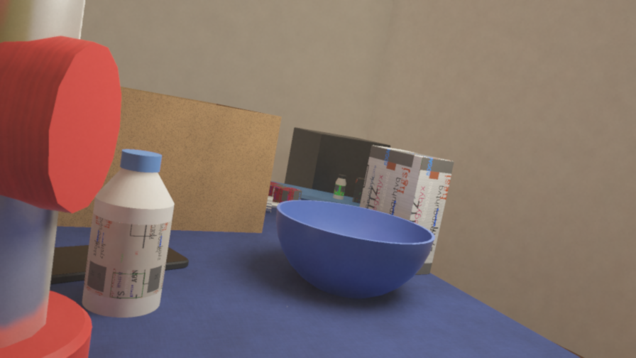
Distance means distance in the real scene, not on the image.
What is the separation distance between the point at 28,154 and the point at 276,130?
47.3cm

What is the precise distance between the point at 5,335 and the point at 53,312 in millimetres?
45

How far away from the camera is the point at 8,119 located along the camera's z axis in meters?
0.21

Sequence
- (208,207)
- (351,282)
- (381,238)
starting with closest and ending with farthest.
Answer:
(351,282), (381,238), (208,207)

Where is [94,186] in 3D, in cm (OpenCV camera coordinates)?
(-12.6, 0.4, 27.0)

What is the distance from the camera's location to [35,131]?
207 mm

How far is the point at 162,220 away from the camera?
37.5cm

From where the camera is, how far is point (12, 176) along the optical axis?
21.6 cm

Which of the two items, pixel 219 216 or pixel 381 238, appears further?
pixel 219 216

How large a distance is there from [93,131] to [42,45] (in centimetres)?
5.0

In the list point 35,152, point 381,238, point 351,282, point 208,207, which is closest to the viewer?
point 35,152

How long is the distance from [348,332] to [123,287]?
189mm

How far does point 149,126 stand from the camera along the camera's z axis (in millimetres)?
588

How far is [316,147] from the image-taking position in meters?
2.25

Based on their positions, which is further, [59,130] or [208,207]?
[208,207]

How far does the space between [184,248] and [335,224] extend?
0.19 m

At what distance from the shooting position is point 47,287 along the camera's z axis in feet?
0.87

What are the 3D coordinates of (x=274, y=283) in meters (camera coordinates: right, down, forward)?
(-0.046, 0.109, 0.503)

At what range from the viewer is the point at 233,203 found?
0.66 metres

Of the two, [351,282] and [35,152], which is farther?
[351,282]

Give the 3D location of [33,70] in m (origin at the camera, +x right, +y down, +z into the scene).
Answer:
(-0.126, -0.048, 0.211)

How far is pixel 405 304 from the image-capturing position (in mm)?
511

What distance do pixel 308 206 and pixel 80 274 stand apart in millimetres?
265
